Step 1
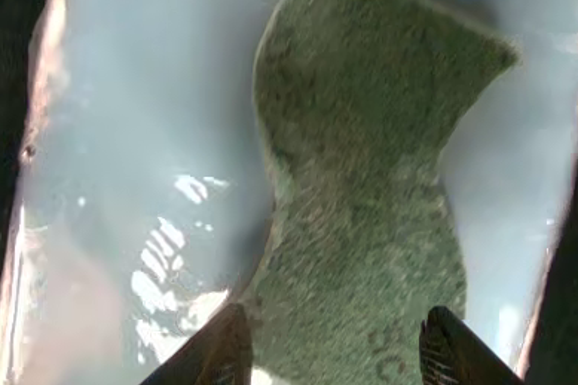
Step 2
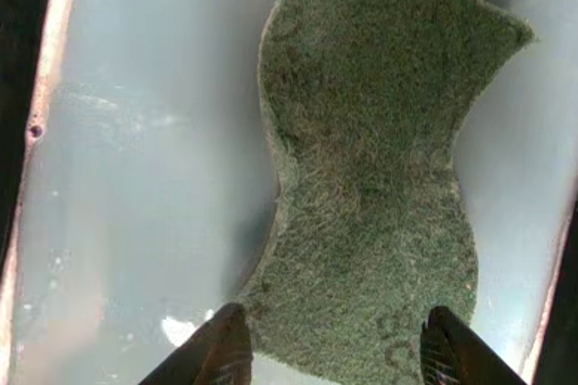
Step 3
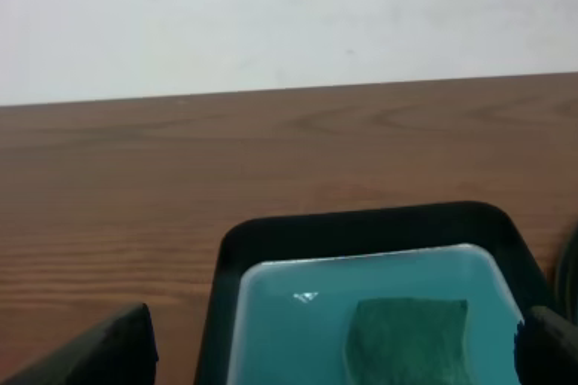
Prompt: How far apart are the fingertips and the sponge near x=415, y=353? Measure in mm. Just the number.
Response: 164

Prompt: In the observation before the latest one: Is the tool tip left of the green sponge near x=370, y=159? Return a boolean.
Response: True

